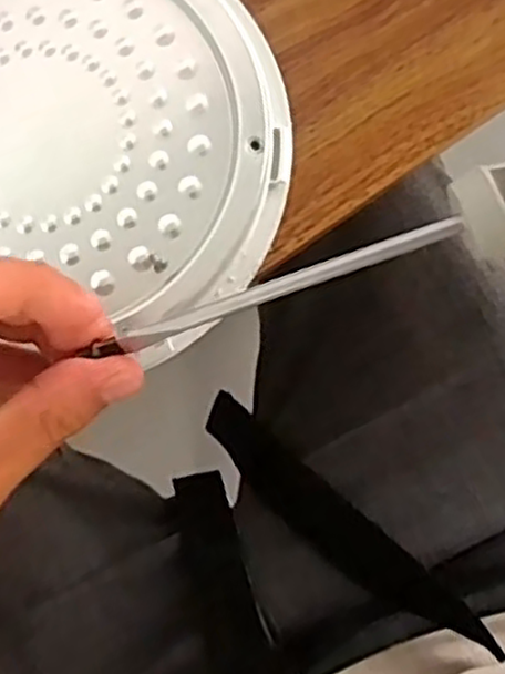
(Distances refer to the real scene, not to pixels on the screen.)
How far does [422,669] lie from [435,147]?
10.73 inches

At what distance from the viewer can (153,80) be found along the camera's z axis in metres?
0.318

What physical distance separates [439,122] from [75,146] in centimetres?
15.3

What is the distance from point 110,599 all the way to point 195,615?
5.0 cm

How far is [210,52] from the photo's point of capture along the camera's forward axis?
1.042 feet

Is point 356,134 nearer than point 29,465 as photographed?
No

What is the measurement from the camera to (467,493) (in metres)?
0.477

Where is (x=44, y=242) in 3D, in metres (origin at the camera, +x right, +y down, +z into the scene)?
(-0.082, -0.038, 0.313)

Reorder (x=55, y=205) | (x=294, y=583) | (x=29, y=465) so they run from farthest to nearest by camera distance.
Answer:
1. (x=294, y=583)
2. (x=55, y=205)
3. (x=29, y=465)

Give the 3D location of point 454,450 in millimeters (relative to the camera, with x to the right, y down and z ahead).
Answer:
(115, 62, 482)

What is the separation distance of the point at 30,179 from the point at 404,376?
0.267 m

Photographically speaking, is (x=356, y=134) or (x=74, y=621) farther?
(x=74, y=621)

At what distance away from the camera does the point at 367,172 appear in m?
0.335

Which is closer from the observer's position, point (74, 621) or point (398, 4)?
point (398, 4)

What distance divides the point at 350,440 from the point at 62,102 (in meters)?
0.272

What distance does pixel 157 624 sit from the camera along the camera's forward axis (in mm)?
483

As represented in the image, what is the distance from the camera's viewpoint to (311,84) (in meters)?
0.334

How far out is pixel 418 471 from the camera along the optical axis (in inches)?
19.03

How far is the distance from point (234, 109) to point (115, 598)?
0.303 meters

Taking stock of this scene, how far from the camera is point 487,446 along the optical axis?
1.582 feet

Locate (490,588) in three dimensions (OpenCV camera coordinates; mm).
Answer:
(130, 134, 476)

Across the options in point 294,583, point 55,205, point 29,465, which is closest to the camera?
point 29,465

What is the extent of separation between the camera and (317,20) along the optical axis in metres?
0.336
